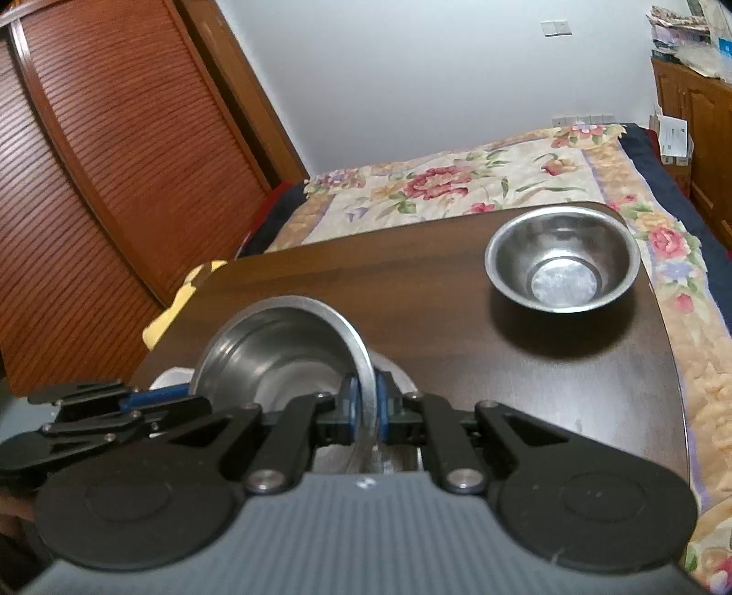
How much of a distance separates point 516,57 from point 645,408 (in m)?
1.998

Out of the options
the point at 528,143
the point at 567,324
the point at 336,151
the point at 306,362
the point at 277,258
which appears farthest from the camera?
the point at 336,151

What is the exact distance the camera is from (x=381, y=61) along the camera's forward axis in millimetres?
1650

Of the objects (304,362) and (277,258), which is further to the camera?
(277,258)

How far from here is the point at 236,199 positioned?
1.236 meters

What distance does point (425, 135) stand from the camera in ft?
6.343

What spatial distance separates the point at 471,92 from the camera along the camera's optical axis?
1.635 metres

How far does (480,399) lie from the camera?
21.8cm

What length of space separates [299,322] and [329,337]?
0.019 metres

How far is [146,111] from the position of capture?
83.8 cm

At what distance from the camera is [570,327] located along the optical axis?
0.732 feet

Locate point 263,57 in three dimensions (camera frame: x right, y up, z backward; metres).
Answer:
(-0.722, 1.676, -1.785)

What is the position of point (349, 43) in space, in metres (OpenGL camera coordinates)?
(-0.120, 1.570, -1.605)

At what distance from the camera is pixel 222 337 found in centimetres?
17.8

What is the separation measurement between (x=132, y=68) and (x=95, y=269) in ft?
2.375

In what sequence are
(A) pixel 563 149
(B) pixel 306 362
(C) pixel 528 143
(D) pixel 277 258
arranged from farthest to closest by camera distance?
(C) pixel 528 143 → (A) pixel 563 149 → (D) pixel 277 258 → (B) pixel 306 362

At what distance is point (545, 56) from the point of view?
1.309m

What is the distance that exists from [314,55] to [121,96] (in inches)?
55.19

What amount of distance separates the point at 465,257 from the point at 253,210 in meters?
1.189

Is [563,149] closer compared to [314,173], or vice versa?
[563,149]

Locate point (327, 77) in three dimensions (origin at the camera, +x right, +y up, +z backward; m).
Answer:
(-0.266, 1.449, -1.811)

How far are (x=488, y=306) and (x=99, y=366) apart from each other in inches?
40.88

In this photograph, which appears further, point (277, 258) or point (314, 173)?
point (314, 173)
